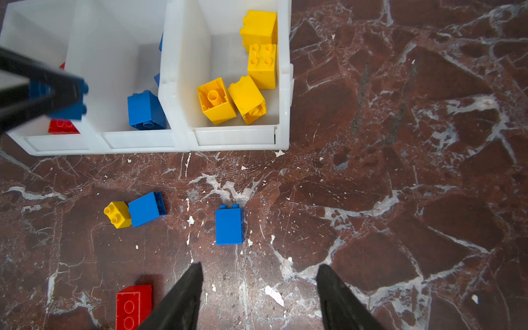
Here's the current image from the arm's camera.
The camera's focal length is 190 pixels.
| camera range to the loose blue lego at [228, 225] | 22.1cm |
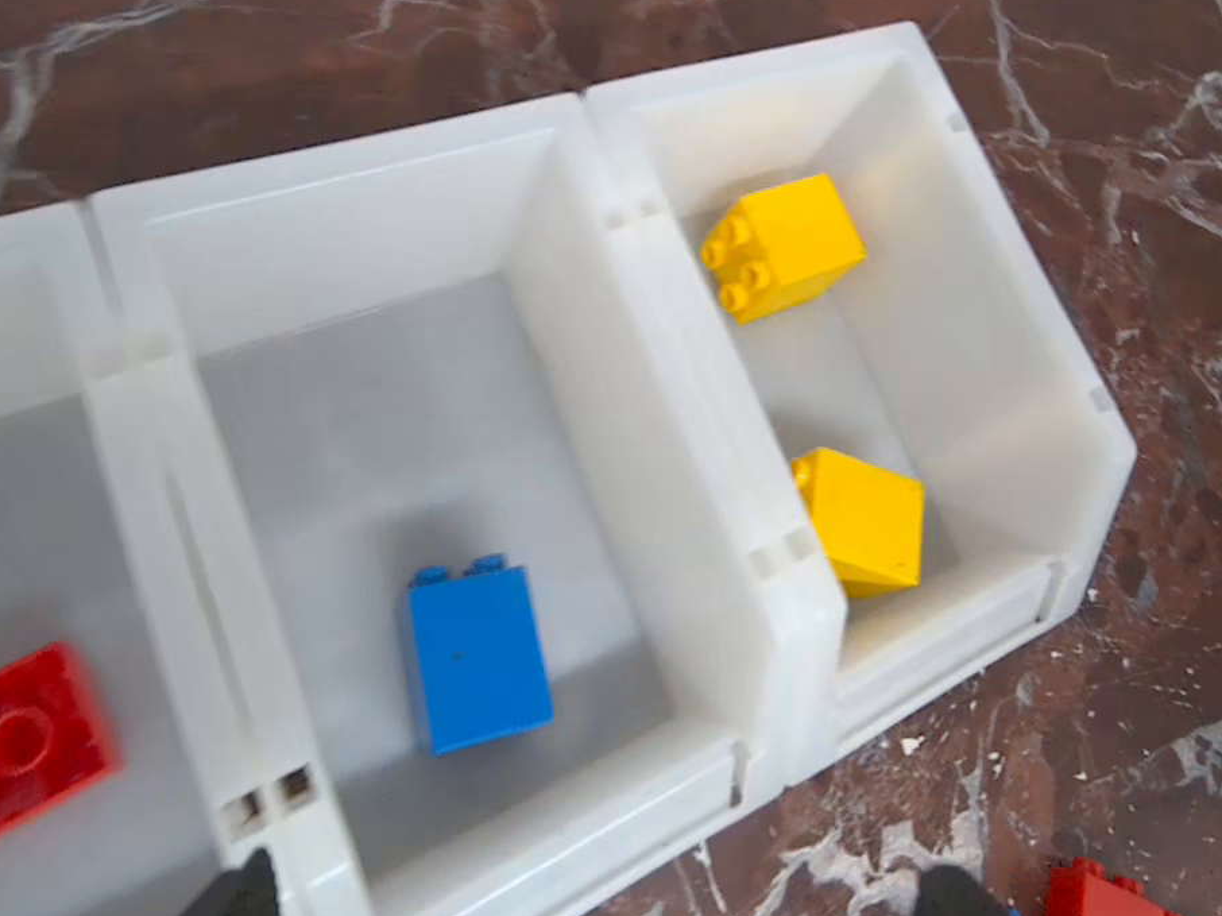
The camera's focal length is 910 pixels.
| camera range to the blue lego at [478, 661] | 23.1cm |
